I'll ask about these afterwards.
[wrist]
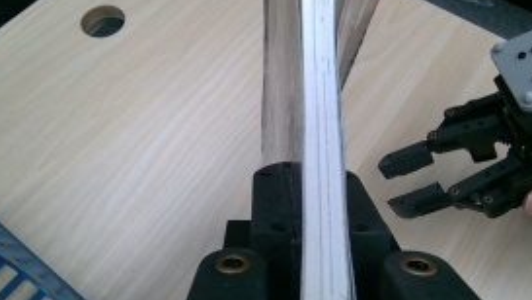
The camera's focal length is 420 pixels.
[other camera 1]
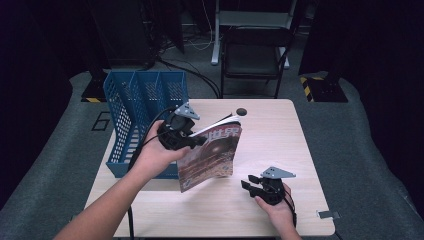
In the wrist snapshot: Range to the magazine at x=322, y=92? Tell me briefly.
I'd estimate 86 mm.
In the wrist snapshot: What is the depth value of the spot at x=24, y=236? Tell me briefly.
The depth is 362 mm.
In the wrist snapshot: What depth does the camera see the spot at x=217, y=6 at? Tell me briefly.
Approximately 500 mm.
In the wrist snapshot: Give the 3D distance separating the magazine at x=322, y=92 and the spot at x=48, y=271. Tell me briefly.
Around 319 mm.
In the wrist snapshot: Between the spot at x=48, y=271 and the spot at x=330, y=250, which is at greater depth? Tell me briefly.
My answer is the spot at x=48, y=271.
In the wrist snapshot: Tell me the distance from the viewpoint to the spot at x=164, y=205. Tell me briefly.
I'd say 378 mm.
